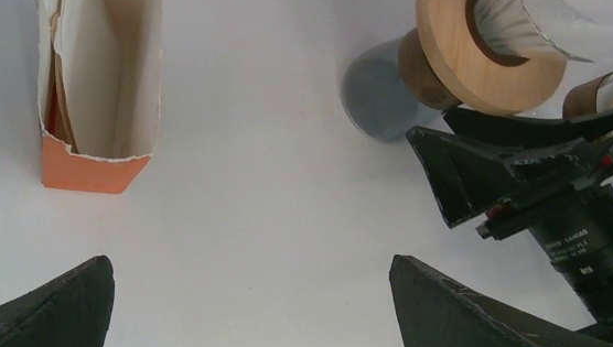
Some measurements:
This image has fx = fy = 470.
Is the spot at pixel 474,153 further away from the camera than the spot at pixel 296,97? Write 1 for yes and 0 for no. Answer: 0
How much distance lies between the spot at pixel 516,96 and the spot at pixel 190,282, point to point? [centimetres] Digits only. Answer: 26.3
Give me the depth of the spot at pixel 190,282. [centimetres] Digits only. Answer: 35.1
